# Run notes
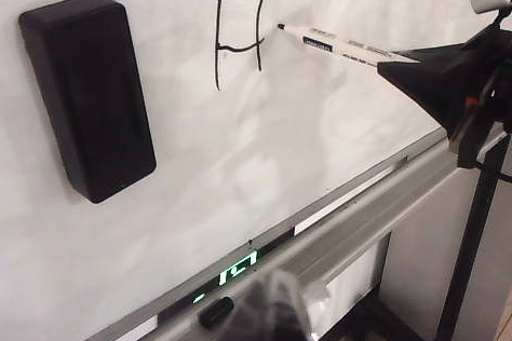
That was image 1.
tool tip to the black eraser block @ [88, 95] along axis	0.183 m
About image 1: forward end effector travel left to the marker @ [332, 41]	0.318 m
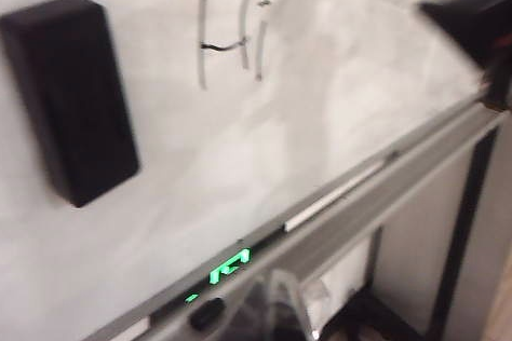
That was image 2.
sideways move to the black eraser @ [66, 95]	0.131 m to the left
